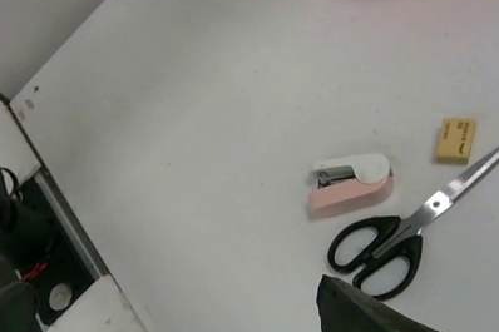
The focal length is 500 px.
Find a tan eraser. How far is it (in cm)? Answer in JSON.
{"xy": [456, 138], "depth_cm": 36.0}
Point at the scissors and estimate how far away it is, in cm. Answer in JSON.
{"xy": [401, 239], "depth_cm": 35.8}
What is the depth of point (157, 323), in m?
0.445
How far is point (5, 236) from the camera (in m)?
0.485
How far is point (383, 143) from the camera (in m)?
0.401
